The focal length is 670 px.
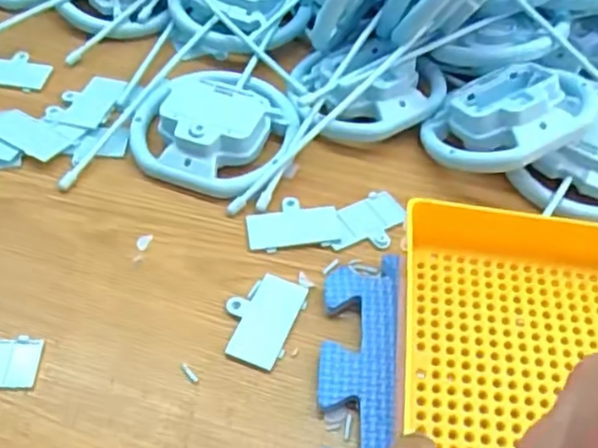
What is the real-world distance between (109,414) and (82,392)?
0.019m

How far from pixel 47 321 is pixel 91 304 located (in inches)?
0.91

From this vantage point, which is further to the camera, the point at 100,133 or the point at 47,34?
the point at 47,34

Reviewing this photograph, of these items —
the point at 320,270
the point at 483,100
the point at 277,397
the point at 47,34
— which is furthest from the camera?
the point at 47,34

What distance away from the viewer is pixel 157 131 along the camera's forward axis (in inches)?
16.86

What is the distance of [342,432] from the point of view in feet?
1.022

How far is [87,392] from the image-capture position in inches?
12.60

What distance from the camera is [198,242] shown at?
385 mm

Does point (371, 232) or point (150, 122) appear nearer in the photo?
point (371, 232)

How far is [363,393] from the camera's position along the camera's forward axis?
0.315 metres

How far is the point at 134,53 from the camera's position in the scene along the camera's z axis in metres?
0.500

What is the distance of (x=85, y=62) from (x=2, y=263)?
0.190 meters

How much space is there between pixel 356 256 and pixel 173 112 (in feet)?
0.472

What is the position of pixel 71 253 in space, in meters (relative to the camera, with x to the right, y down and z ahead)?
(-0.126, 0.016, 0.373)

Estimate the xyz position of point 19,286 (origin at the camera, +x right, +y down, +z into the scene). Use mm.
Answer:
(-148, 33, 357)

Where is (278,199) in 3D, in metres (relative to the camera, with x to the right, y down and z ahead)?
(-0.012, -0.015, 0.407)

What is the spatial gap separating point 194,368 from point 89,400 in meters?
0.051

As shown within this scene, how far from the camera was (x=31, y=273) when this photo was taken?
36.2cm

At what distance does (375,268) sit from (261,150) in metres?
0.112

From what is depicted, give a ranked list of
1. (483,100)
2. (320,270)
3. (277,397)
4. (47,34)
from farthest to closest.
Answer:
(47,34)
(483,100)
(320,270)
(277,397)

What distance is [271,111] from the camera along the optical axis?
0.438 metres

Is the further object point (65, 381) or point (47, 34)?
point (47, 34)

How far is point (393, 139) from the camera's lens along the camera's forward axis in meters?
0.442
